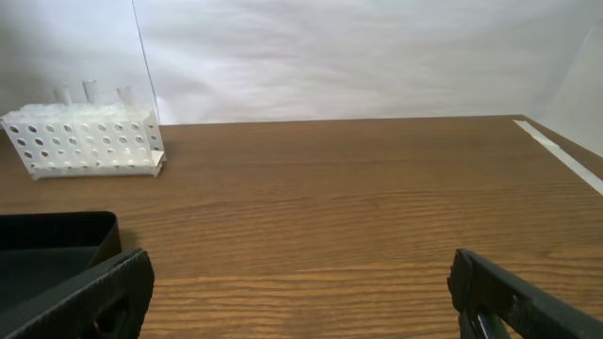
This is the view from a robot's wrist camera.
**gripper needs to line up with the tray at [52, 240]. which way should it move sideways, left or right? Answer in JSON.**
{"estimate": "left"}

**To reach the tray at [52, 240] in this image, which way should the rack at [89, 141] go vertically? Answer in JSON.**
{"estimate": "down"}

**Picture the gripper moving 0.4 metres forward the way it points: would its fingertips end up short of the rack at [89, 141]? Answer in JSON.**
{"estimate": false}

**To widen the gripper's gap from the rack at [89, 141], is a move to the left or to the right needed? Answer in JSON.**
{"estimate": "right"}

